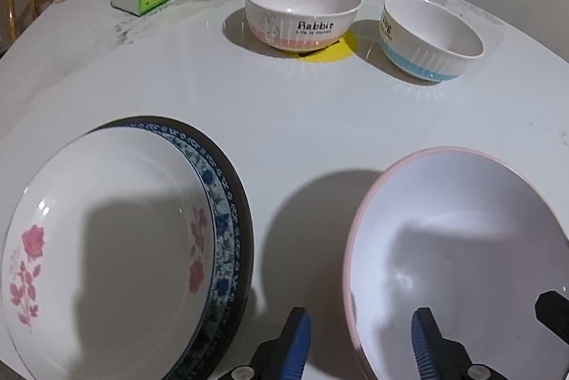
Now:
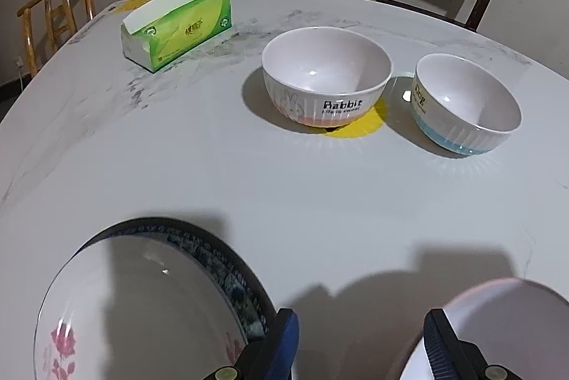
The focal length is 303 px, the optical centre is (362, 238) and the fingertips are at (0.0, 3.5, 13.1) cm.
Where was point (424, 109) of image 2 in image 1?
[390, 36]
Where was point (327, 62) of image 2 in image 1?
[303, 2]
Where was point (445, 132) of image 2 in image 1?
[410, 54]
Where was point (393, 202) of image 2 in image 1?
[359, 114]
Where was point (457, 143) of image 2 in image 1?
[421, 66]
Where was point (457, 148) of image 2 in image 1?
[421, 73]
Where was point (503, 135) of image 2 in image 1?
[466, 59]
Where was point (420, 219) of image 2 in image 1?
[384, 131]
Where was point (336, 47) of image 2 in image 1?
out of view
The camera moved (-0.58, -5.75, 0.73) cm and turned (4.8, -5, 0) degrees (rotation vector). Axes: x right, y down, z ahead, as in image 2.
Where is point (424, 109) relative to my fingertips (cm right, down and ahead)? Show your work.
Same point in image 1: (390, 36)
Lens distortion: too large to triangulate
Estimated depth ≈ 24.3 cm
Right of the camera ≈ 5.4 cm
Down from the camera ≈ -11.2 cm
From the fingertips = (right, down, depth) - fingertips = (5.4, -11.2, 24.3) - (0.0, 3.5, 13.1) = (5.4, -14.7, 11.2) cm
Between the fingers? no
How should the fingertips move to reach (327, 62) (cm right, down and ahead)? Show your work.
Same point in image 1: (303, 2)
Lens distortion: too large to triangulate
Estimated depth ≈ 27.0 cm
Right of the camera ≈ -3.6 cm
Down from the camera ≈ -17.9 cm
From the fingertips = (right, down, depth) - fingertips = (-3.6, -17.9, 27.0) - (0.0, 3.5, 13.1) = (-3.6, -21.4, 13.9) cm
Between the fingers? no
